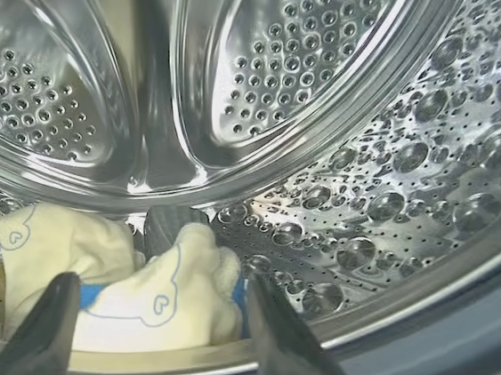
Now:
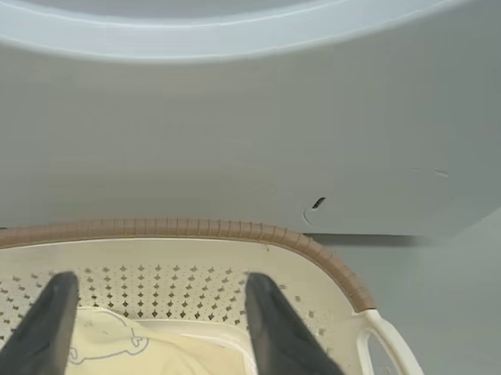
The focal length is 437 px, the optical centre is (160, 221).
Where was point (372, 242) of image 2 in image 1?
out of view
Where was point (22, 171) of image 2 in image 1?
out of view
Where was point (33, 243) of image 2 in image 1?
out of view
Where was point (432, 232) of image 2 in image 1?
out of view
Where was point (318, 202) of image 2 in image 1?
out of view
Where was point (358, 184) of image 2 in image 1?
out of view
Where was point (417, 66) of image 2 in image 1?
out of view
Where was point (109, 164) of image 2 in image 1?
out of view
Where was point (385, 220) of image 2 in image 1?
out of view
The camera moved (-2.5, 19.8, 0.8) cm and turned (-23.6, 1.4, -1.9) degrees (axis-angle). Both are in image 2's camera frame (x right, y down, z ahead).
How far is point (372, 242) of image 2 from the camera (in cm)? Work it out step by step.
Match in image 1: out of view, so can't triangulate
Depth ~ 43.2 cm
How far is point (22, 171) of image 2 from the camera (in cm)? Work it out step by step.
Match in image 1: out of view, so can't triangulate
Depth ~ 29.9 cm
